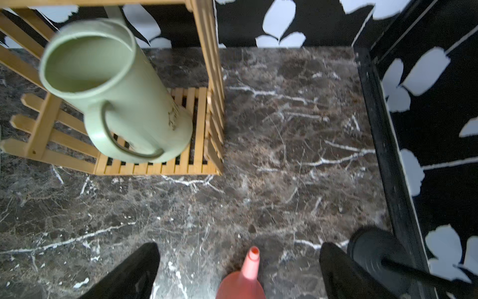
The bamboo shelf rack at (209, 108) — how far ahead of the fingertips along the approach axis? Give it in mm.
198 mm
How far forward is the pink watering can, measured from the fingertips along where the gripper points? Give it in mm.
81 mm
Work out whether, in its camera frame, the gripper shifts up or down to point straight at the pink watering can.
down
